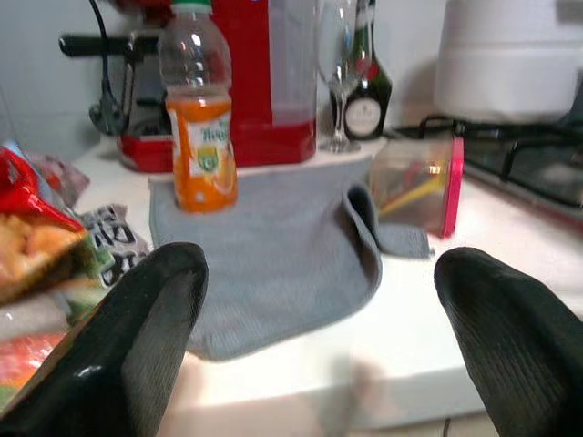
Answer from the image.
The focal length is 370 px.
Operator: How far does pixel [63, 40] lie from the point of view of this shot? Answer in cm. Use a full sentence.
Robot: The scene depth at pixel [63, 40] is 45.6 centimeters.
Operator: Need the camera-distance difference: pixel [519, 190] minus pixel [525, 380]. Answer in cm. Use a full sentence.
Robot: The depth gap between pixel [525, 380] and the farther pixel [519, 190] is 27.8 centimeters.
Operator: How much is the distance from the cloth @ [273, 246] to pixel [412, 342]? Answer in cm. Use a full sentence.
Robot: From the cloth @ [273, 246] to pixel [412, 342] it is 12.1 centimeters.
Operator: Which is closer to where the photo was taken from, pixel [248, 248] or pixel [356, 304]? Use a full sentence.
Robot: Of pixel [248, 248] and pixel [356, 304], the shallower in depth is pixel [356, 304].
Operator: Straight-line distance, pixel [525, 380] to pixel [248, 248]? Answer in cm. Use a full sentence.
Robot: From pixel [525, 380] to pixel [248, 248] it is 21.8 centimeters.
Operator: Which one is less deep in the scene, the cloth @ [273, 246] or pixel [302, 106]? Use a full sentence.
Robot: Checking the cloth @ [273, 246] against pixel [302, 106], the one with less depth is the cloth @ [273, 246].
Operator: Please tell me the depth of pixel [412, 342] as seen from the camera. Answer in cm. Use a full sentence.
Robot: Looking through the camera, pixel [412, 342] is about 18.5 centimeters away.
